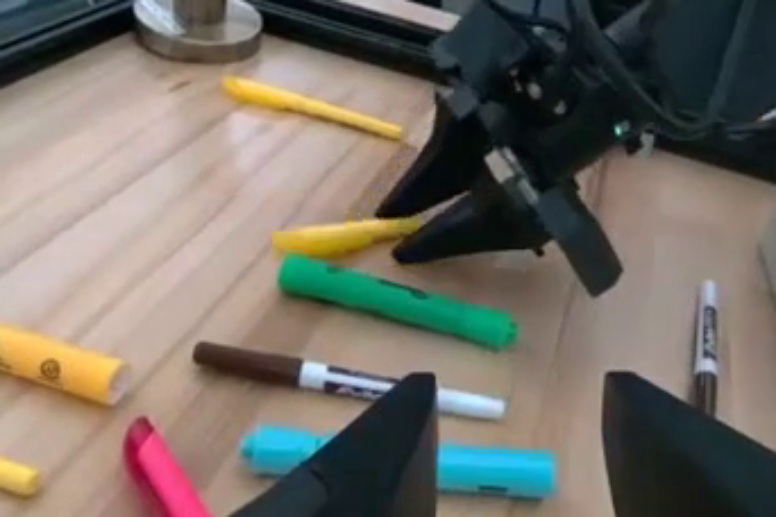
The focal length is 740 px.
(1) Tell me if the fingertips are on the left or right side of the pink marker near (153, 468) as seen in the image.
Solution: Right.
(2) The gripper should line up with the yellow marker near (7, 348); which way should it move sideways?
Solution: Left.
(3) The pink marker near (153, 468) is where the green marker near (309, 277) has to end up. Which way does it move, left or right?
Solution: Left.
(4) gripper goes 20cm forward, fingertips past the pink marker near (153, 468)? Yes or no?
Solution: Yes.
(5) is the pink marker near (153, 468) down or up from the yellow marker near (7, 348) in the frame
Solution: Down.
